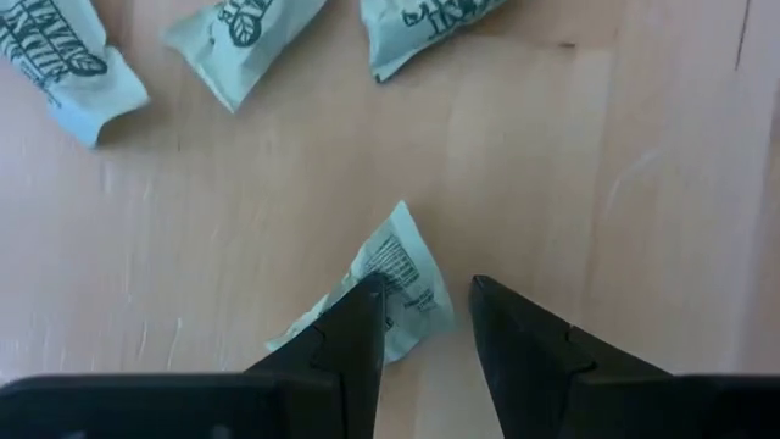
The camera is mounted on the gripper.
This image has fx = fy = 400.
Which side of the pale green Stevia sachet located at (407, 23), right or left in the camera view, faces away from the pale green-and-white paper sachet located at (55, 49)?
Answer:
right
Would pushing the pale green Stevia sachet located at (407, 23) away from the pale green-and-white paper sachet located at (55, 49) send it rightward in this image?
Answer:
yes
